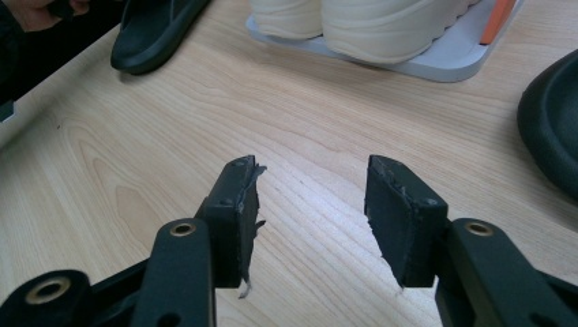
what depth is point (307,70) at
Around 27.0 cm.
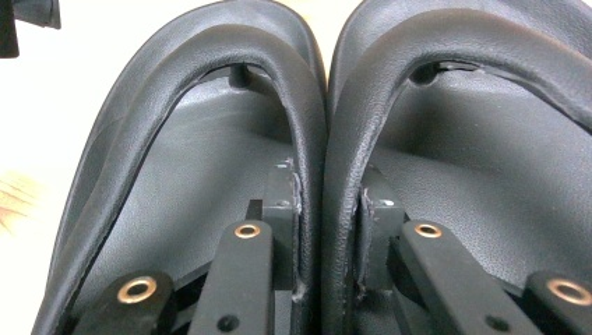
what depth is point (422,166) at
Around 10.9 cm.
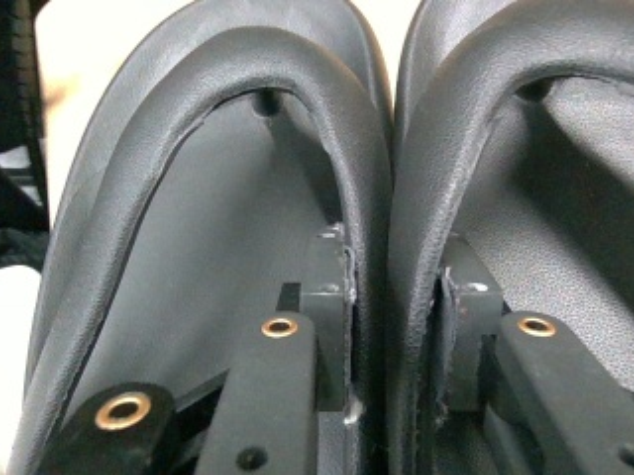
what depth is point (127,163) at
Around 9.9 cm.
